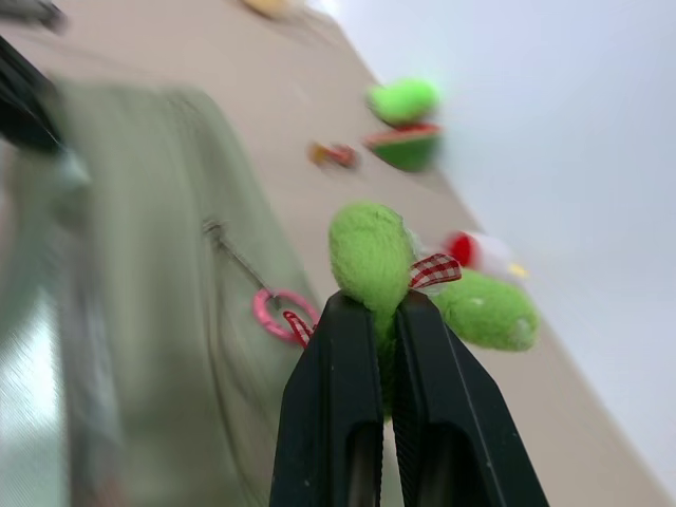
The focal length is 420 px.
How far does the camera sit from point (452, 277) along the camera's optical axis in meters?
0.102

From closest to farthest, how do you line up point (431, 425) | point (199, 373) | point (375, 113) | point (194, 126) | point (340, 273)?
point (431, 425)
point (340, 273)
point (199, 373)
point (194, 126)
point (375, 113)

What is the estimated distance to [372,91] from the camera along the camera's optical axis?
68.7cm

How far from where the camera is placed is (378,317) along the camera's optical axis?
81mm

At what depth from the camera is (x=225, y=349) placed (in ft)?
0.675

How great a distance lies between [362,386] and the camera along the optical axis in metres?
0.064

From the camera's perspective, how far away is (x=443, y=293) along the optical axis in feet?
0.336

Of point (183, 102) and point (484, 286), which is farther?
point (183, 102)

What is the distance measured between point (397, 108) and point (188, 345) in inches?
22.06

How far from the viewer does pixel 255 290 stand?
226 mm

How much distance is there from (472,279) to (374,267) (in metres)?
0.038

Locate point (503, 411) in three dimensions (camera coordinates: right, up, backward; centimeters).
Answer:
(2.6, -2.4, -6.4)

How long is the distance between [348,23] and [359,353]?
857 mm

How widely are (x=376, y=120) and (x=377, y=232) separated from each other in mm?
610

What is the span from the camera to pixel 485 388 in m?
0.067

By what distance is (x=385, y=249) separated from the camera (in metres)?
0.085

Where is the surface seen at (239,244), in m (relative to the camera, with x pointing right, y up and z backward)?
(-0.054, 0.006, -0.237)

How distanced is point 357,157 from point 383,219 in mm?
435

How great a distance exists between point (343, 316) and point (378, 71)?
757 millimetres

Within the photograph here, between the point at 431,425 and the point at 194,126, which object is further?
the point at 194,126

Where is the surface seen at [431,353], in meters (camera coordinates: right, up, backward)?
(0.016, -0.017, -0.070)

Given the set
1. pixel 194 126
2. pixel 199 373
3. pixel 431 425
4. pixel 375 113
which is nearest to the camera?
pixel 431 425
